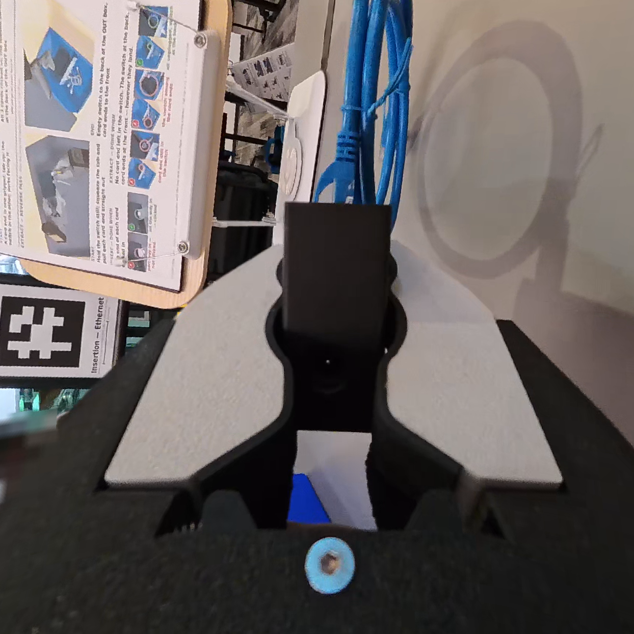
Along the viewing direction, how far away is point (194, 347)? No need to be exact. Answer in a sentence. The distance from the camera to point (194, 347) is 3 inches.
farther from camera: point (70, 475) or point (8, 98)? Answer in a sentence. Of point (70, 475) and point (8, 98), the one sitting further away is point (8, 98).
I want to know how far point (335, 489) is from the camera. No need to be exact. Answer in a sentence. Seen from the camera, point (335, 489) lies at a depth of 15 inches.
Measure how far point (8, 98) and point (298, 269) are from each other. No need to be exact. Answer in a sentence. Point (298, 269) lies at a distance from point (8, 98) of about 20 inches.
Looking at this photo, what's the depth of point (473, 423)? No need to be exact. Answer in a sentence. From where the picture was taken, point (473, 423) is about 3 inches away.
Judge whether point (302, 256) lies more than 6 inches away from the camera. Answer yes or no. no
How far does the camera sit from point (298, 269)? No need to be exact. Answer in a sentence. From where the picture was taken, point (298, 269) is about 4 inches away.
